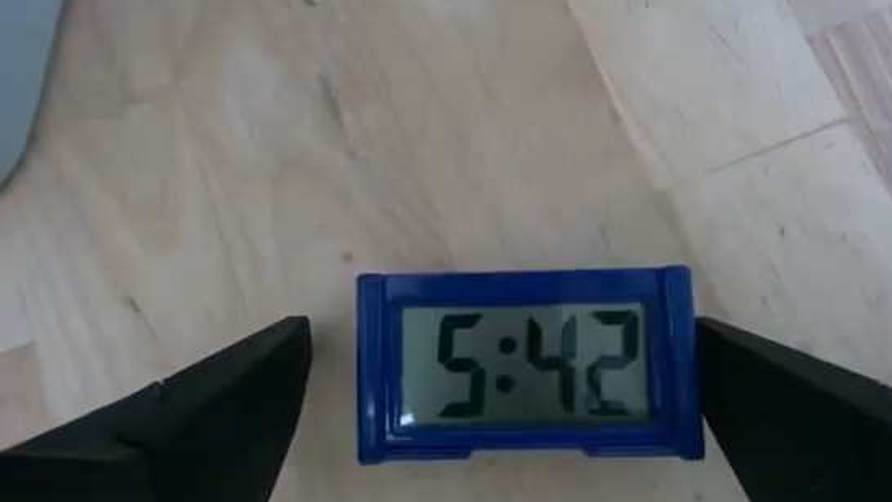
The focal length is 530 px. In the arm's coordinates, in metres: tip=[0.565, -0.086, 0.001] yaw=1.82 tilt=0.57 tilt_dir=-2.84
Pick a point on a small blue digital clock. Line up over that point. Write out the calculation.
Small blue digital clock: at (518, 360)
Going straight down, the gripper lands at: (497, 335)
Error right in the picture ≈ 0.003 m
Error up in the picture ≈ -0.005 m
Picture right, in the arm's axes = (cos(yaw), sin(yaw)) = (cos(1.82), sin(1.82)) = (-0.247, 0.969)
Picture up, in the arm's axes = (-sin(yaw), cos(yaw)) = (-0.969, -0.247)
Move = error right · picture right + error up · picture up = 0.003 · (-0.247, 0.969) + (-0.005) · (-0.969, -0.247) = (0.004, 0.004) m
New position = tip + move = (0.565, -0.086) + (0.004, 0.004) = (0.569, -0.082) m
Length of the move = √(0.004² + 0.004²) = 0.006 m
Lined up before the move (within 0.02 m)? 0.006 < 0.02, so yes
